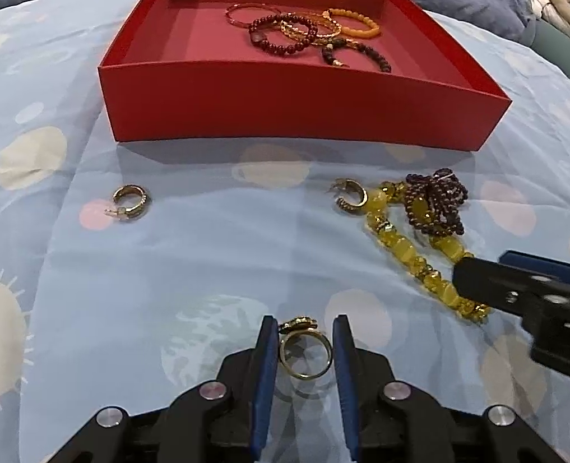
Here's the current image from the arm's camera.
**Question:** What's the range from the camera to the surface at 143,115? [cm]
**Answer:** 16.0 centimeters

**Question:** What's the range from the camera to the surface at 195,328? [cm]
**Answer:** 12.7 centimeters

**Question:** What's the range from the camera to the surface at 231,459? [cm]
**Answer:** 6.6 centimeters

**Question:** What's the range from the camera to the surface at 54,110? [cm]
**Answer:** 18.2 centimeters

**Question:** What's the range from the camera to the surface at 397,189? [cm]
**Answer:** 17.7 centimeters

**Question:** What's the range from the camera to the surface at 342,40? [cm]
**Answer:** 27.0 centimeters

